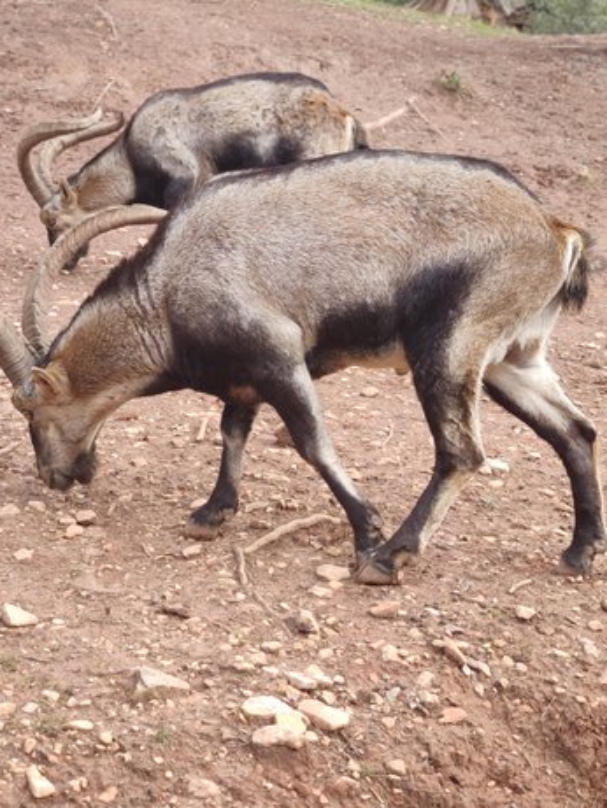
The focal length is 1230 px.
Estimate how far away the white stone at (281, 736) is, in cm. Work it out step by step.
Edge pixels: (251, 735), (306, 738)
Real size ≈ 20.5 cm
Size in the image = √((306 - 251)² + (738 - 735)²) = 55 px
Distance = focal length × real size / size in the image = 1230 × 20.5 / 55 = 458.5 cm
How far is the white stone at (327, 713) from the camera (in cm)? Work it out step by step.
Edge pixels: (297, 706), (350, 724)
Real size ≈ 21.4 cm
Size in the image = √((350 - 297)² + (724 - 706)²) = 56 px
Distance = focal length × real size / size in the image = 1230 × 21.4 / 56 = 470.0 cm
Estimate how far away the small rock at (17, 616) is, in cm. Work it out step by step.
Edge pixels: (2, 605), (37, 624)
Real size ≈ 16.8 cm
Size in the image = √((37 - 2)² + (624 - 605)²) = 40 px
Distance = focal length × real size / size in the image = 1230 × 16.8 / 40 = 516.6 cm
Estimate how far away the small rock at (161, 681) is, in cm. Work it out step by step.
Edge pixels: (133, 679), (190, 687)
Real size ≈ 22.1 cm
Size in the image = √((190 - 133)² + (687 - 679)²) = 58 px
Distance = focal length × real size / size in the image = 1230 × 22.1 / 58 = 468.7 cm
